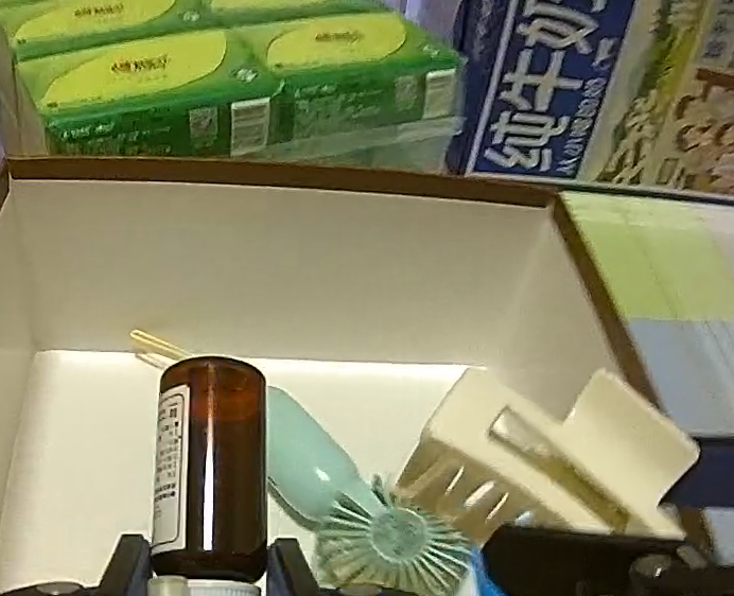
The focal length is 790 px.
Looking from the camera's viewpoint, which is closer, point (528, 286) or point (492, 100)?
point (528, 286)

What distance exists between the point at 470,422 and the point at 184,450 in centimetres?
6.6

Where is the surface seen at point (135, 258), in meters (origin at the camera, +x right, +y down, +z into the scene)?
(-0.103, -0.019, 0.342)

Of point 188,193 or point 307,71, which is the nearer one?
point 188,193

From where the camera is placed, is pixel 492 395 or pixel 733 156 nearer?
pixel 492 395

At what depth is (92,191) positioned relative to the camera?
313 millimetres

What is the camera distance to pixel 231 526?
137 millimetres

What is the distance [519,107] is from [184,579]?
0.44 m

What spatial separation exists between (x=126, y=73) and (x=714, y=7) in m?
0.39

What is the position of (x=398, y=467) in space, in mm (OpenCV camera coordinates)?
(16, 78, 365)

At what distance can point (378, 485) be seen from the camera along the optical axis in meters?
0.32

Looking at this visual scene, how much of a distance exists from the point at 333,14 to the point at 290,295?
0.23 meters

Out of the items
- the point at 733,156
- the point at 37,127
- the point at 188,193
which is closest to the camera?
the point at 188,193

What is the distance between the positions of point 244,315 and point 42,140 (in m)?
0.13

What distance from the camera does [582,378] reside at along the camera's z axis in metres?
0.32

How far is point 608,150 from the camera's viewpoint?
0.55m

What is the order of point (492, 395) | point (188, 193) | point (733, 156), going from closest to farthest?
point (492, 395)
point (188, 193)
point (733, 156)

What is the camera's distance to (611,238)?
54.1 centimetres

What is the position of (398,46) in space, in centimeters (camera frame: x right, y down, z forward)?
(2.4, -15.7, 48.0)

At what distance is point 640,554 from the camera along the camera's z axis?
0.14 m

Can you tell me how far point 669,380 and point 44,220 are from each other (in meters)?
0.35

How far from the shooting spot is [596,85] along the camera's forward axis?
1.677 feet

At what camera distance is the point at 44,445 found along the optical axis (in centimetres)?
33.3
